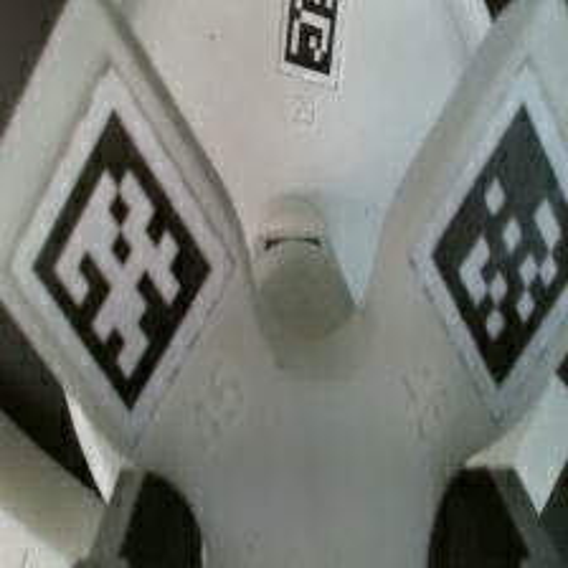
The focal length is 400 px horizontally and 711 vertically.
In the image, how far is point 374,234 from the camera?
0.612 ft

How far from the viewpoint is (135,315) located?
0.063 metres

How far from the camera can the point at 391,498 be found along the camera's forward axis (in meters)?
0.074

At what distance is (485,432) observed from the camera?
72 mm

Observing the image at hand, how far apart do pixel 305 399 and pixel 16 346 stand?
182mm

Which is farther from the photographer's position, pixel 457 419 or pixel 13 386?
pixel 13 386

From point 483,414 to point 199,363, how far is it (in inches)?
1.96

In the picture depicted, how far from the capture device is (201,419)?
0.225ft

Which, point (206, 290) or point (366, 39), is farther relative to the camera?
point (366, 39)

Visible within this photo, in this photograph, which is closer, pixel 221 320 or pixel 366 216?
pixel 221 320

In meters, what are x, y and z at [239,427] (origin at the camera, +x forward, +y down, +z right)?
(0.070, 0.014, -0.008)

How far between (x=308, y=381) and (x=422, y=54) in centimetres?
13.6

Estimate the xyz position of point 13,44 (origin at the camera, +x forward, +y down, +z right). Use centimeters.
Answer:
(17.1, -5.6, -11.7)

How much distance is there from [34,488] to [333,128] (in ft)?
0.542

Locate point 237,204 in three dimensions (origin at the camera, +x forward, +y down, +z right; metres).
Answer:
(0.182, -0.019, -0.023)

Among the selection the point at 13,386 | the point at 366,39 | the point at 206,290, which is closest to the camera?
the point at 206,290

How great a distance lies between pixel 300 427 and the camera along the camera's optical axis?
0.231 feet

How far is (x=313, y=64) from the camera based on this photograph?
17.4 cm

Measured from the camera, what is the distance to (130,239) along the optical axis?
61mm

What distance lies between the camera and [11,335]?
0.632ft

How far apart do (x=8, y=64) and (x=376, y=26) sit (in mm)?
158

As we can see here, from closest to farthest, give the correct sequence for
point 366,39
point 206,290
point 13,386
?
1. point 206,290
2. point 366,39
3. point 13,386
